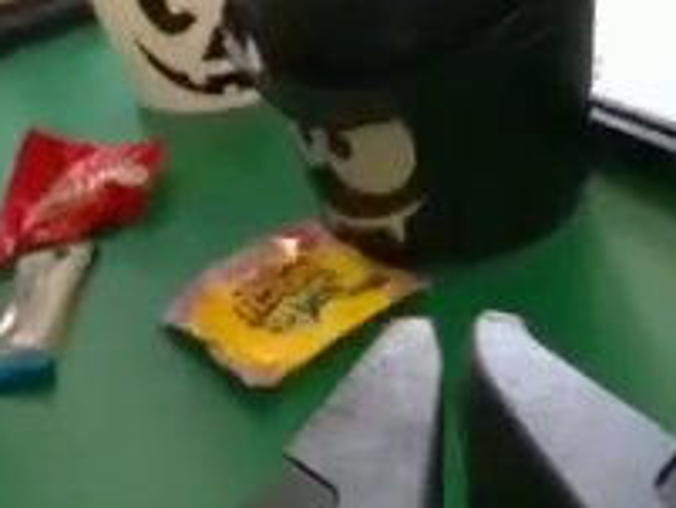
distance camera point (62, 428)
[inches] Number only.
14.9
point (311, 21) vs point (210, 5), which is further away
point (210, 5)
Of point (45, 203) and point (301, 492), which is a longer way from the camera?
point (45, 203)
how far away is point (102, 52) from the camera in this shot
[inches] Number only.
27.9
